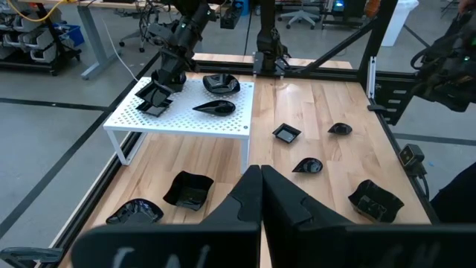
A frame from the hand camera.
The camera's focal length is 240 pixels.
[request] Project the fingertip-to-board seen at column 189, row 122 vector onto the approach axis: how long is it? (in mm) Tell me briefly.
[reply] 407 mm along the approach axis.
[request] Left or right of the gripper: the board seen at column 189, row 122? Tell me briefly.
[reply] I'm going with left.
